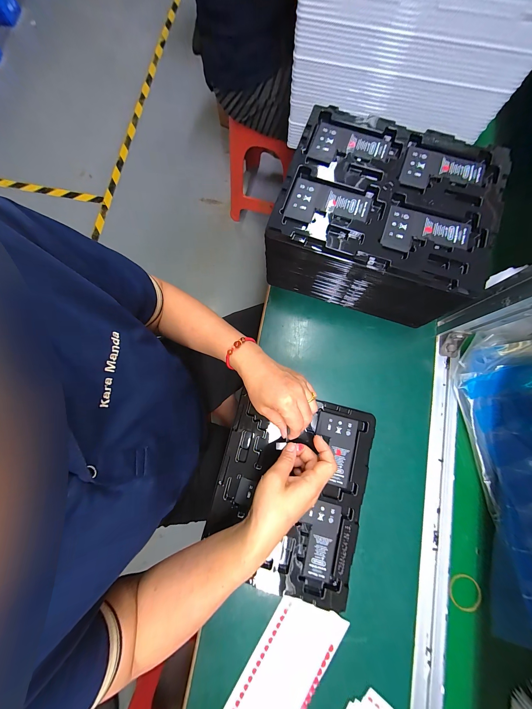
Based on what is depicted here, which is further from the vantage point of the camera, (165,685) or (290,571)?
(165,685)

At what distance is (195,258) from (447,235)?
56.75 inches

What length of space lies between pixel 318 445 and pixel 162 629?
0.874 feet

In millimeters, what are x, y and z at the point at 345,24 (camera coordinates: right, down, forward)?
(106, -442, 319)

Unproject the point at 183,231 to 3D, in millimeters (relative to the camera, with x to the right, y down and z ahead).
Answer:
(-475, -706, 1369)

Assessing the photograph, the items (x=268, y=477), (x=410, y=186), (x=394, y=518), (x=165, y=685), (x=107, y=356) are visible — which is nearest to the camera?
(x=107, y=356)

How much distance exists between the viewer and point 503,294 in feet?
0.98

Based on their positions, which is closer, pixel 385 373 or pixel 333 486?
pixel 333 486

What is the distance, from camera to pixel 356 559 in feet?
1.15

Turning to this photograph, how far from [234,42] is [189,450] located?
3.371 ft

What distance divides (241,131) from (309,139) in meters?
0.73

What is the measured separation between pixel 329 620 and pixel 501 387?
1.375ft

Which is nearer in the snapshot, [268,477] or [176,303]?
[268,477]

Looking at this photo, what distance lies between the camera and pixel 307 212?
0.31m

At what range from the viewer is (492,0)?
270 millimetres

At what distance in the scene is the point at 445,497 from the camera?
14.54 inches

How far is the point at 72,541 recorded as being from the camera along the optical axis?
181 millimetres

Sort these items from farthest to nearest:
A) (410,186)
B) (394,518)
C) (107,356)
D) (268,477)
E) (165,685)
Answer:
(165,685) → (394,518) → (410,186) → (268,477) → (107,356)

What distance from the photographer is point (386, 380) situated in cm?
40.4

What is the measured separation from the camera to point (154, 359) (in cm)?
27.8

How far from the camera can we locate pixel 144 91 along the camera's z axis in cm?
142.7

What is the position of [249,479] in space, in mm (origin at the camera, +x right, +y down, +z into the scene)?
(-25, 195, 370)

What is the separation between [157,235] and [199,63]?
960mm
